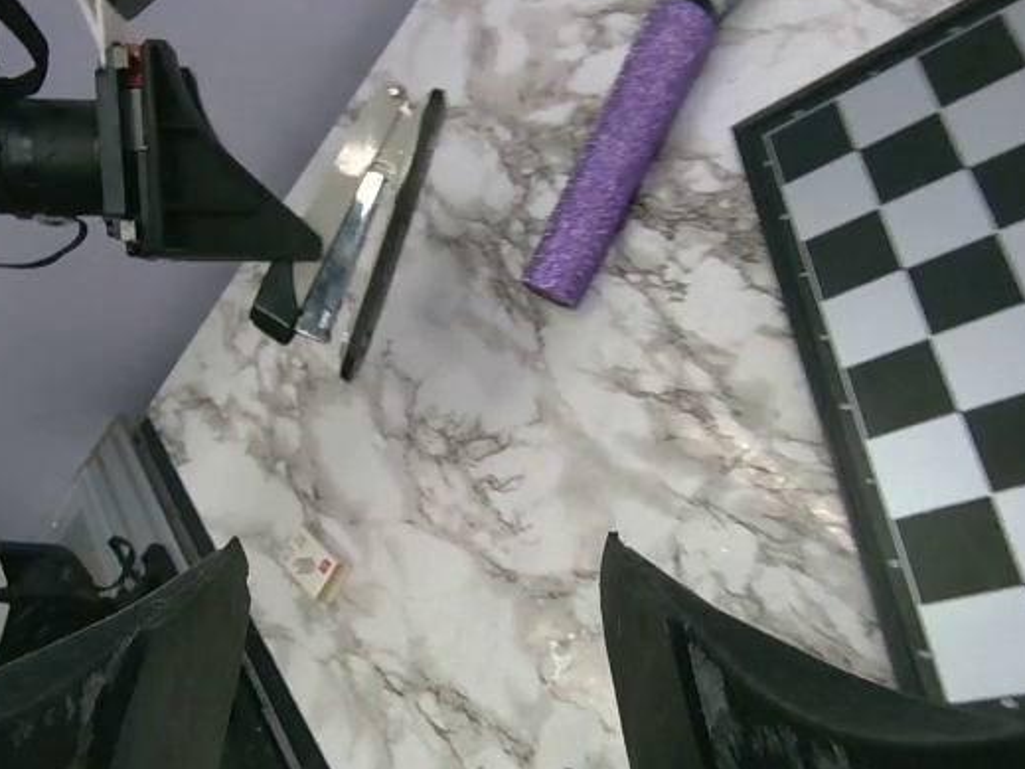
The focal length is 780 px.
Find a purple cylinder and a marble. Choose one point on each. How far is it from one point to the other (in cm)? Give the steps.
Purple cylinder: pixel (672, 46), depth ≈ 43.8 cm
Marble: pixel (510, 427), depth ≈ 47.4 cm
Offset in the image plane ≈ 23.4 cm
Depth offset = 47.4 - 43.8 = 3.6 cm
Straight-line distance = √(offset in the image plane² + depth offset²) = √(23.4² + 3.6²) = 23.7 cm
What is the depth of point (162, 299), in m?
0.76
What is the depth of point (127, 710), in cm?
9.3
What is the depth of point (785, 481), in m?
0.36
